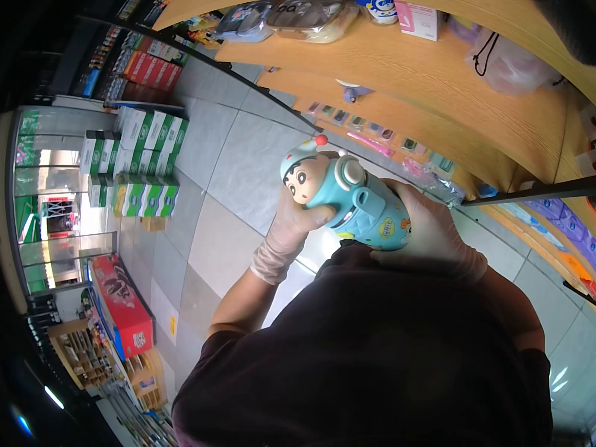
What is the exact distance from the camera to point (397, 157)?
3.524 ft

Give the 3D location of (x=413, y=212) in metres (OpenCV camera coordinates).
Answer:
(0.137, -0.014, 0.248)

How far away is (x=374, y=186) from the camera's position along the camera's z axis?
24.5 cm

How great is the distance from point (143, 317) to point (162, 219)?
1576 mm

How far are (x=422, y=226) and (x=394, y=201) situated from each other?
0.046 meters

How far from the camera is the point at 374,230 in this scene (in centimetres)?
25.1

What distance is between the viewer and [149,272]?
2468mm

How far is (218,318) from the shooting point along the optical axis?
1.126ft

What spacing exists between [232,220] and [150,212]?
0.943 metres

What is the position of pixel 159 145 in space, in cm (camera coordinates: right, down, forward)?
(-137.3, -76.0, 185.8)

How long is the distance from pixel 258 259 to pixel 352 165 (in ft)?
0.583

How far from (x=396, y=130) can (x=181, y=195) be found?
6.696 feet

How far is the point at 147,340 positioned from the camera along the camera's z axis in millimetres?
2544

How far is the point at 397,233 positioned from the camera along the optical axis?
25.5 centimetres

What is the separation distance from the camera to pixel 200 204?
1948 mm

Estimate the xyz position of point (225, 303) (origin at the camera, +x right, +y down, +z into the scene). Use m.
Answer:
(-0.121, 0.130, 0.347)

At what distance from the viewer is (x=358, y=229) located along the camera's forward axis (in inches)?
9.92

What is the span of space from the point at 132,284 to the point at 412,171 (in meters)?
3.796
